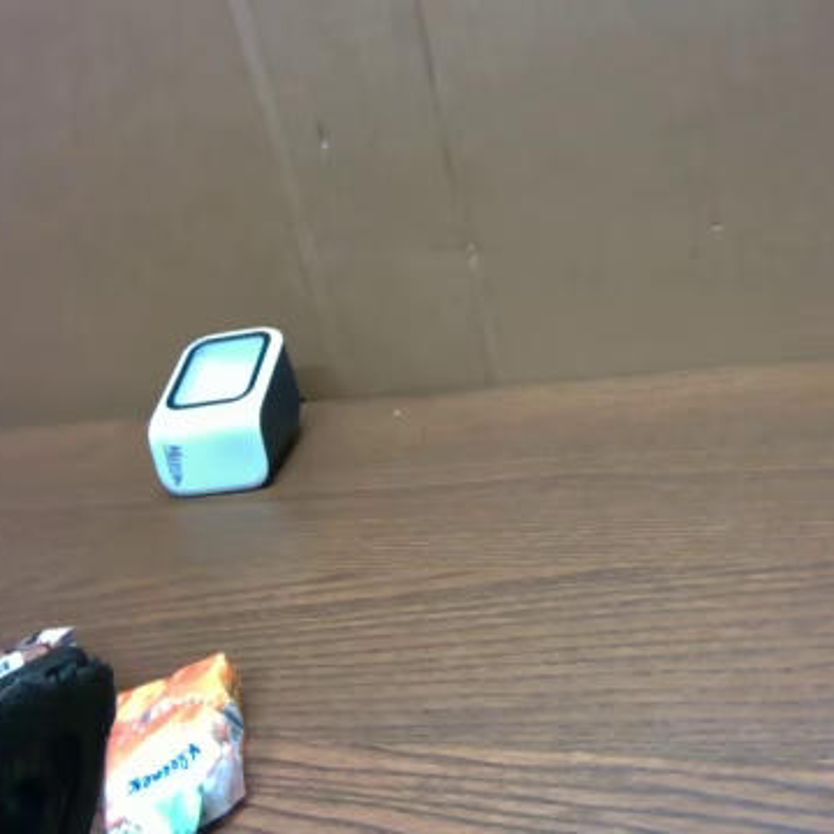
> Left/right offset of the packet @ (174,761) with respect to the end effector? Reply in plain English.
For the packet @ (174,761): 5.1 in to the left.
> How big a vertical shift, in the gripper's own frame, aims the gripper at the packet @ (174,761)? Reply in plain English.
That's 7.0 in down, gripper frame.
